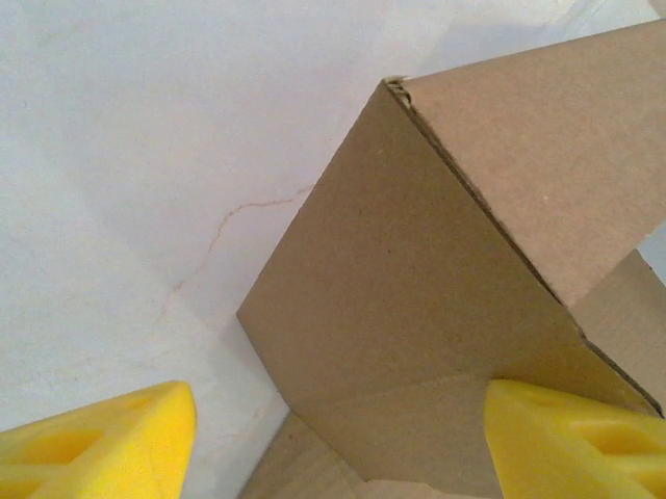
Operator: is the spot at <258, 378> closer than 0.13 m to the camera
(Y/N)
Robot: N.
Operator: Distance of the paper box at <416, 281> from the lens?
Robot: 0.095 m.
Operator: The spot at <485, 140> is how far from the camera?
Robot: 0.082 m.
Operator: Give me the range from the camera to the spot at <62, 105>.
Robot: 0.214 m.
